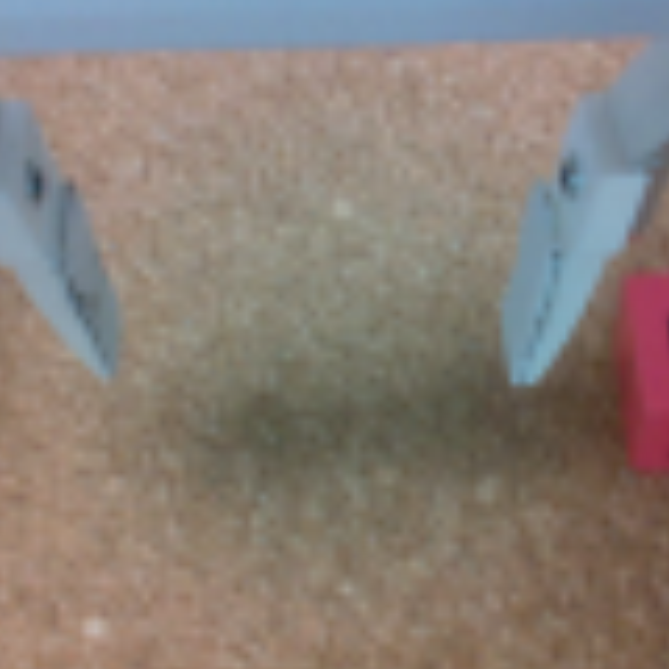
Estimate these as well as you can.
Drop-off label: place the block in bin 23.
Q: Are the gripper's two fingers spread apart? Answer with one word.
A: Yes
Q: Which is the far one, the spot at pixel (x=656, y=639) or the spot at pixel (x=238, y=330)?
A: The spot at pixel (x=238, y=330).
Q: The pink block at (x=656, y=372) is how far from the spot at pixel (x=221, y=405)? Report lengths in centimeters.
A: 11.2 centimeters.
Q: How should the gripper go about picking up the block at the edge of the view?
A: Move right until the block sits between the open fingers, then lower and close gently on its sides.
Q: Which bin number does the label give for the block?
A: The label says the block goes in bin 23.
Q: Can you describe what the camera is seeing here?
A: Two pale grey-blue gripper fingers reach in from the left and right over a speckled brown surface, with a soft shadow between them. A pinkish-red block is partly visible at the right edge, and a blue-grey band runs along the top. The picture is rather blurry.
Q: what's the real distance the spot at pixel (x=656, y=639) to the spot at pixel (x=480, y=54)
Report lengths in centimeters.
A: 18.3 centimeters.
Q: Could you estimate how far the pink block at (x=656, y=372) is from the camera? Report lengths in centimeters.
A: 18.3 centimeters.
